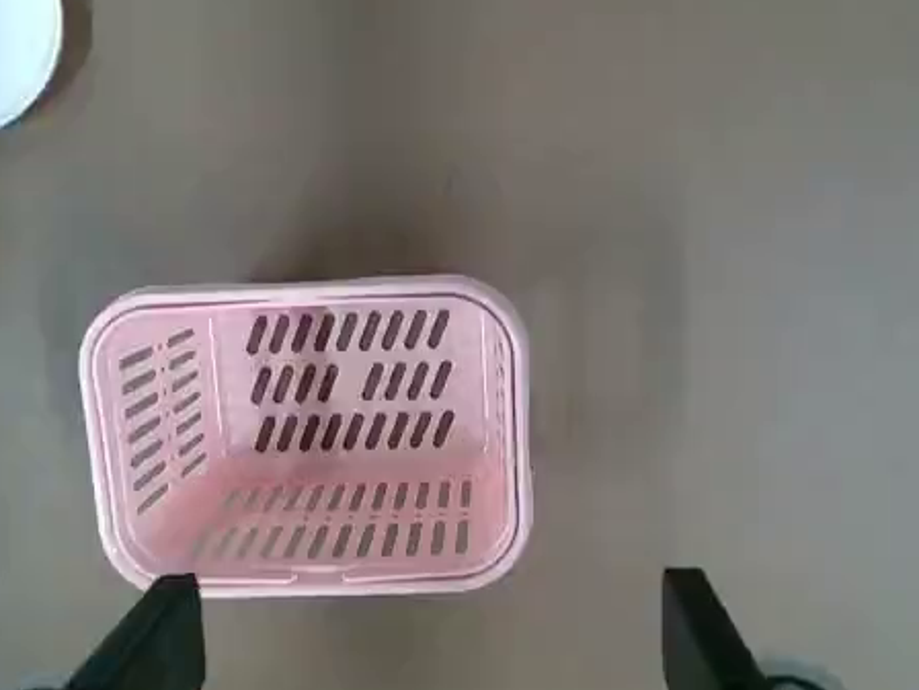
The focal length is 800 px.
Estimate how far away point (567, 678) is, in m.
0.670
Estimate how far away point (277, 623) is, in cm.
67.3
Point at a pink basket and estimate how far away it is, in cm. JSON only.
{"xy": [308, 438], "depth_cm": 64.5}
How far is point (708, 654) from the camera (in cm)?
10.9
